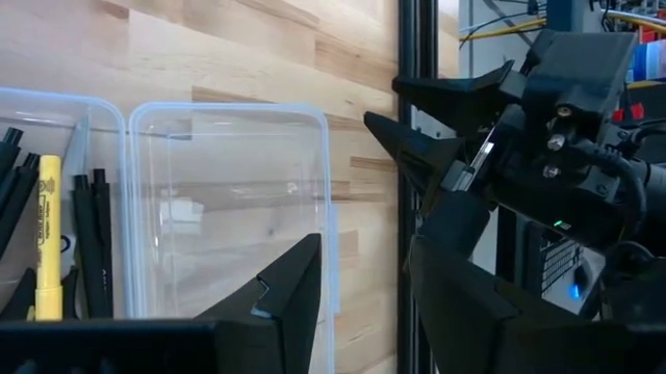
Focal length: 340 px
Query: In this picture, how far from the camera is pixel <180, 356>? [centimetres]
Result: ~3.6 cm
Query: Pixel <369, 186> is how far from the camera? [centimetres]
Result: ~43.6 cm
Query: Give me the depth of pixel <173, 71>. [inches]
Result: ~10.1 in
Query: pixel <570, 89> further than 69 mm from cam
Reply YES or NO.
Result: YES
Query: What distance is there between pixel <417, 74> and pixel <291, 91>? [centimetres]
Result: ~21.4 cm
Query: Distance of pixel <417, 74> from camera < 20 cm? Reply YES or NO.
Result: NO
